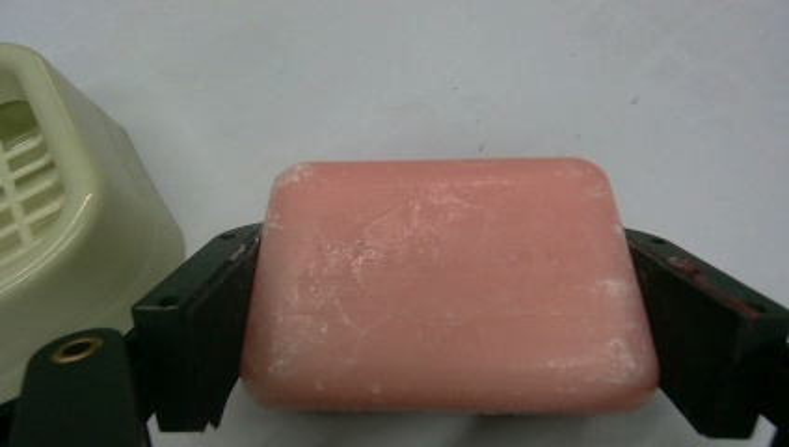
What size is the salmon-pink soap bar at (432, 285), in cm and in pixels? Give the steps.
True size ≈ 7.1 cm
Edges: (255, 285), (637, 285)
Apparent size = 637 - 255 = 382 px
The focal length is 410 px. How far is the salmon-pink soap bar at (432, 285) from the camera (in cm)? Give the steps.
Depth = focal length × true size / apparent size = 410 × 7.1 / 382 = 7.6 cm
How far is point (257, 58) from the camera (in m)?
0.150
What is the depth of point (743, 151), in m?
0.120
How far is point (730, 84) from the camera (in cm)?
13.2
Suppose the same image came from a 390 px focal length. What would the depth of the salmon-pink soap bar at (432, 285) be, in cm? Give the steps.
Depth = focal length × true size / apparent size = 390 × 7.1 / 382 = 7.2 cm
